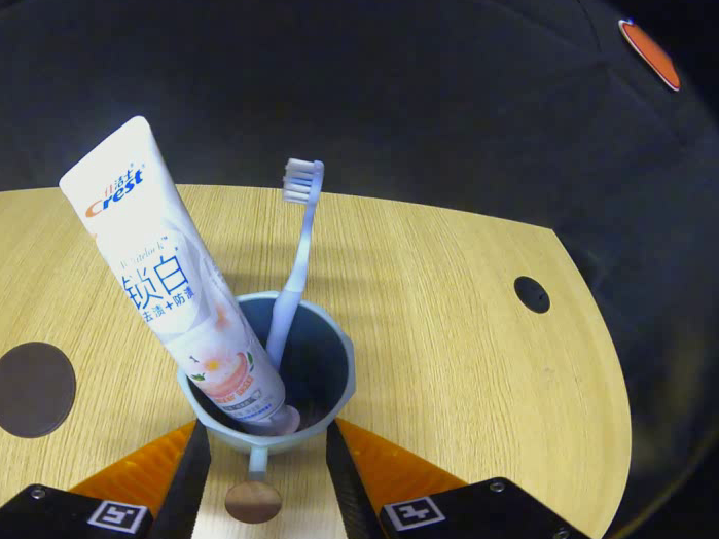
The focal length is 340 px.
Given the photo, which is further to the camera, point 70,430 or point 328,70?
point 328,70

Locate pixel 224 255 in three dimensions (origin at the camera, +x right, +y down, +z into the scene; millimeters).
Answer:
(-112, -14, 259)

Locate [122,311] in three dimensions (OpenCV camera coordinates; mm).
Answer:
(-166, 34, 187)

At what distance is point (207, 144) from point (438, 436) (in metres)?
0.344

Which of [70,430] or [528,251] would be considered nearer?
[70,430]

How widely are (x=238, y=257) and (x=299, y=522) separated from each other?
233 millimetres

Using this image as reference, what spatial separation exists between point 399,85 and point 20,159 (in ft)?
1.416

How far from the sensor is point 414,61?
21.6 cm

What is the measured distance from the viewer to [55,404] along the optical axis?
0.123 metres

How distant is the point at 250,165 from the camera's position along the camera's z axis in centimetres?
30.3

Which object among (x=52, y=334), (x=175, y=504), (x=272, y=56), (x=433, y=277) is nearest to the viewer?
(x=175, y=504)

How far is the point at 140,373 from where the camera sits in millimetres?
164

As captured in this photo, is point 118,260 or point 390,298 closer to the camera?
point 118,260

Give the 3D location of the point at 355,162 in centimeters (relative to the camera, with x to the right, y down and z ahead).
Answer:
(0.1, -12.1, 31.4)

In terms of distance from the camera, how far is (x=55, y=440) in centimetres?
10.8

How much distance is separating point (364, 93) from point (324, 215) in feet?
0.462

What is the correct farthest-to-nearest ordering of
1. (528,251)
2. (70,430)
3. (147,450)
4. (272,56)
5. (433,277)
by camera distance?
(528,251), (433,277), (272,56), (70,430), (147,450)

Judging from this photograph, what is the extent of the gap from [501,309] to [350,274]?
6.11 inches

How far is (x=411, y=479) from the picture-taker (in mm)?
90

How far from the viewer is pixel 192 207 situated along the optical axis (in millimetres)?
289

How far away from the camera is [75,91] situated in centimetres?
17.4

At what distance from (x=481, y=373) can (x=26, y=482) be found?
1.141 ft

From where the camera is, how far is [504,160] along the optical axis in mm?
314
